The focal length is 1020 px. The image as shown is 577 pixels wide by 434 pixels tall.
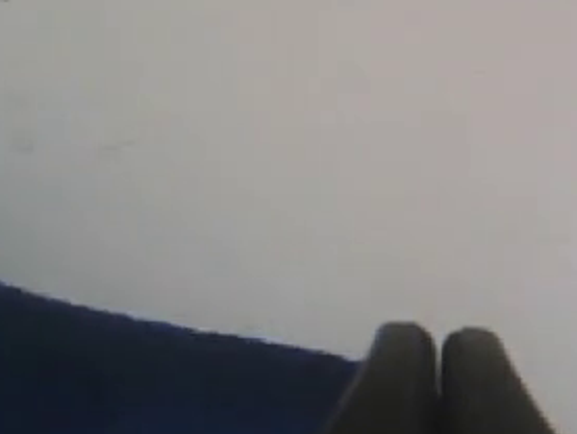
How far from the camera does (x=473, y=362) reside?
0.106 meters

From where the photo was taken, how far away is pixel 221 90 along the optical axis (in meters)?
0.402

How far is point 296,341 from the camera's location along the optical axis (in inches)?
14.39

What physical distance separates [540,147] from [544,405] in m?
0.104

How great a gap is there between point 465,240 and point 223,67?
0.116 meters

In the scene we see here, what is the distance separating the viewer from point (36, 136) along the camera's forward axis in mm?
388

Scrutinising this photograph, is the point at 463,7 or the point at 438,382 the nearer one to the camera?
the point at 438,382

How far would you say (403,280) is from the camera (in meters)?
0.377

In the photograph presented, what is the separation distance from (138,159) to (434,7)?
139mm

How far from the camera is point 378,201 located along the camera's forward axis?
38.9 centimetres

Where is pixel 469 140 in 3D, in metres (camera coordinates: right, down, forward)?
(0.072, -0.030, 0.403)

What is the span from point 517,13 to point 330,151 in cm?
10.8

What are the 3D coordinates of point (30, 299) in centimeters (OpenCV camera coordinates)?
(-8.3, 2.6, 35.8)

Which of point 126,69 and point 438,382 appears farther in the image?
point 126,69

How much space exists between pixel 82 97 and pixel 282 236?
92mm

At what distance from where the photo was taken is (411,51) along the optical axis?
0.418 metres

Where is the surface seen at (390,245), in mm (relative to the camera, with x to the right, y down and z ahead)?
(38, 11, 383)

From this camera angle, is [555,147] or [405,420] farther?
[555,147]

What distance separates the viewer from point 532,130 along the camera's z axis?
40.7cm

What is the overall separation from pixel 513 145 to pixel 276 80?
9.8cm

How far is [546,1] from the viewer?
43.3cm
